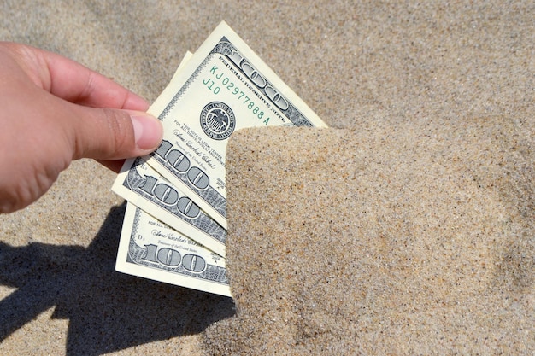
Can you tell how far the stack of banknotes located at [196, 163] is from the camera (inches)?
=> around 10.4 inches
